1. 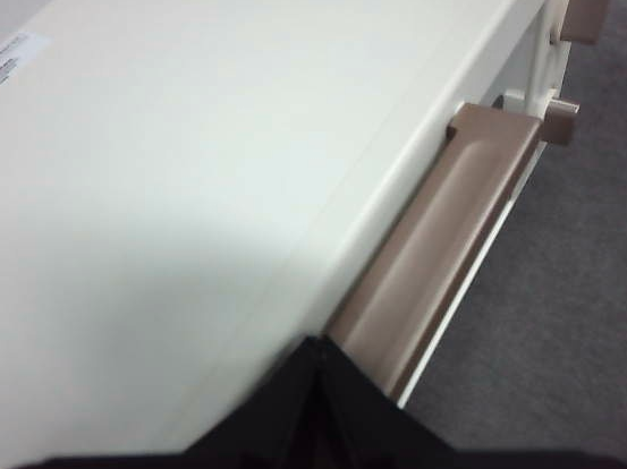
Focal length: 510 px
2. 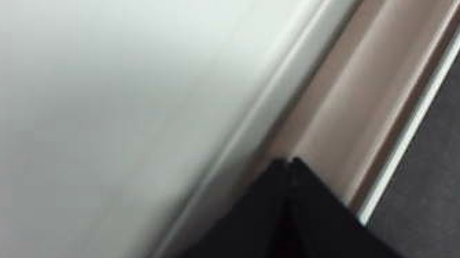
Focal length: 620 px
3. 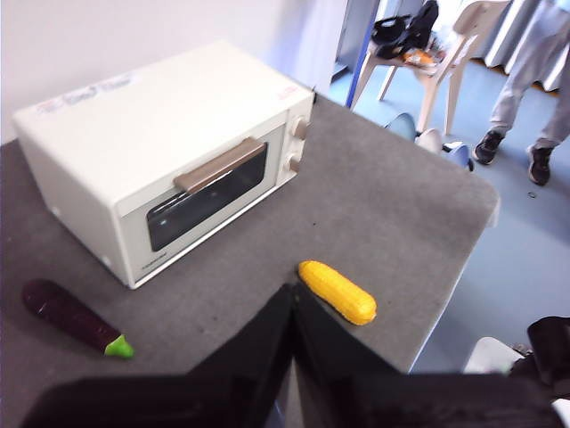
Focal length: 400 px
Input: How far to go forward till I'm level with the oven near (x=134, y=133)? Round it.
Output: ~39 cm.
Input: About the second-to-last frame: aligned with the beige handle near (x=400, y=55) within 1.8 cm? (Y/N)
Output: N.
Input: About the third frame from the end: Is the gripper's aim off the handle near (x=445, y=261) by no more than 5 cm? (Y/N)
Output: Y.
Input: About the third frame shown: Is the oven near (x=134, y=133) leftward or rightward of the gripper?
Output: Left.
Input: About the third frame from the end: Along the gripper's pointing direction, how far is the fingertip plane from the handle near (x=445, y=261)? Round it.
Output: ~2 cm.
